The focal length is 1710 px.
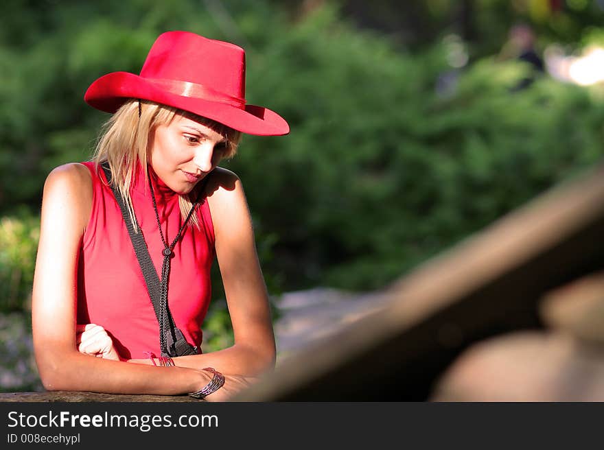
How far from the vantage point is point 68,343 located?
4223 mm

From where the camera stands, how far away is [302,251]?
18906mm

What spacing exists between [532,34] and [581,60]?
76.0ft

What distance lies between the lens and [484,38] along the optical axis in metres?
33.8

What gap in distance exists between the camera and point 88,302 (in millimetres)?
4531

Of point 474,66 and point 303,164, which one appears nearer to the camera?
point 303,164

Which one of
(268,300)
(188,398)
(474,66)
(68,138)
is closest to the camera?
(188,398)

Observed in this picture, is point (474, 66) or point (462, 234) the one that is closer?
point (462, 234)

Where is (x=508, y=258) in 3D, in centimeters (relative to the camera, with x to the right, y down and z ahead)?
(20, 3, 167)

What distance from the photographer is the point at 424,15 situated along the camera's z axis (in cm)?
3822

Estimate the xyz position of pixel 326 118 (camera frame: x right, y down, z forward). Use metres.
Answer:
(0.26, -1.15, 18.34)

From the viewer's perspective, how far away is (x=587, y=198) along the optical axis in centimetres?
162

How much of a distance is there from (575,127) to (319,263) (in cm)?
319

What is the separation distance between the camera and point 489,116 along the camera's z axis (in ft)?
64.0

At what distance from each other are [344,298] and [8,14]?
5165 mm

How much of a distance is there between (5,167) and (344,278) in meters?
4.02

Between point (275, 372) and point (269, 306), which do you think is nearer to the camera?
point (275, 372)

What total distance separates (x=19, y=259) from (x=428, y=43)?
28347 millimetres

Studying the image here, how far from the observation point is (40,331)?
423cm

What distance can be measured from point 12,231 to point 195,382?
438cm

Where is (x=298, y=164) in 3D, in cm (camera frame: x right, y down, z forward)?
(-4, -61, 1719)

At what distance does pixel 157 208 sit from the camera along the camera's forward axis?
4.82 metres

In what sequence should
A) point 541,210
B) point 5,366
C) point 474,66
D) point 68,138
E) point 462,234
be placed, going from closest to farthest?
point 541,210, point 5,366, point 68,138, point 462,234, point 474,66
